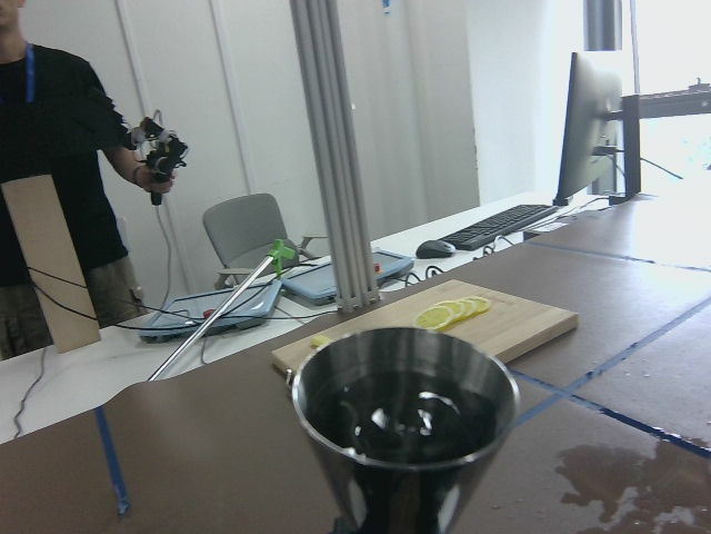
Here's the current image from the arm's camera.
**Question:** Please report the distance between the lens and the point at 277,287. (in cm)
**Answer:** 127.8 centimetres

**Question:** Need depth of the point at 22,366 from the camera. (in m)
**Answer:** 1.143 metres

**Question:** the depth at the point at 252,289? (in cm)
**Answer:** 126.7 centimetres

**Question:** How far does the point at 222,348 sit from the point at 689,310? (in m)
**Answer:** 0.809 metres

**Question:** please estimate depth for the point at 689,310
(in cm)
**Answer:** 64.1 centimetres

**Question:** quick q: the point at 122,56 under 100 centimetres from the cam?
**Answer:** no

